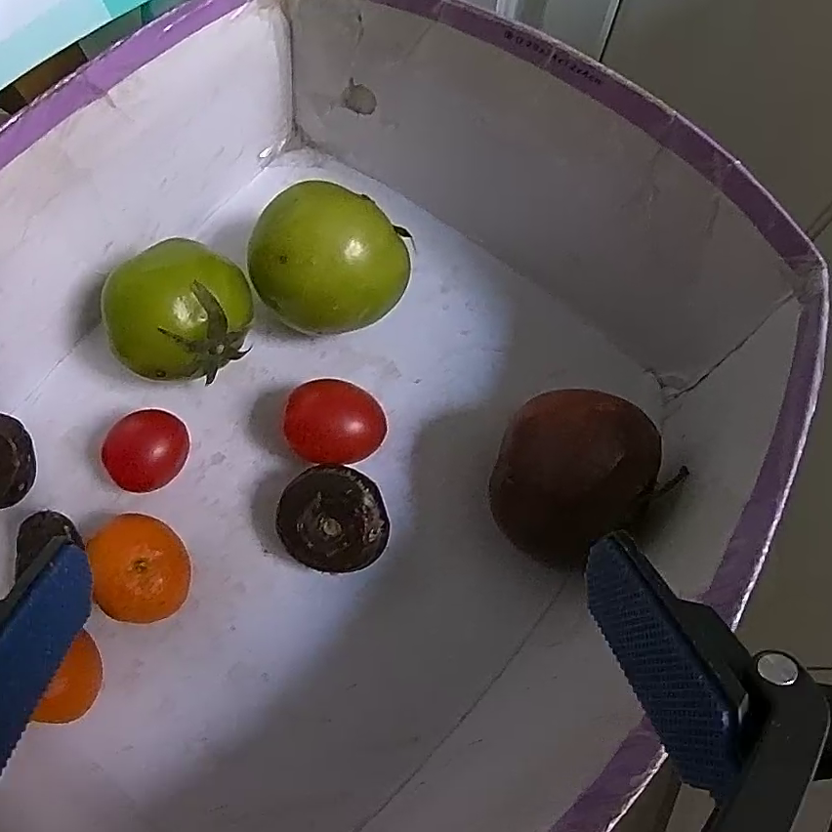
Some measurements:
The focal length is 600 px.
Prompt: Of the orange at column 140, row 561 or the shrivelled dark fruit at column 335, row 526, which would a right-moving sweep hit last?
Response: the shrivelled dark fruit

Prompt: If a pointer landed on the orange at column 140, row 561 when it was meant for the small red tomato at column 335, row 420, which direction would correct it, right or left?
Response: right

Prompt: If this photo were flipped upside down, would the orange at column 140, row 561 appear below the small red tomato at column 335, row 420?
Response: no

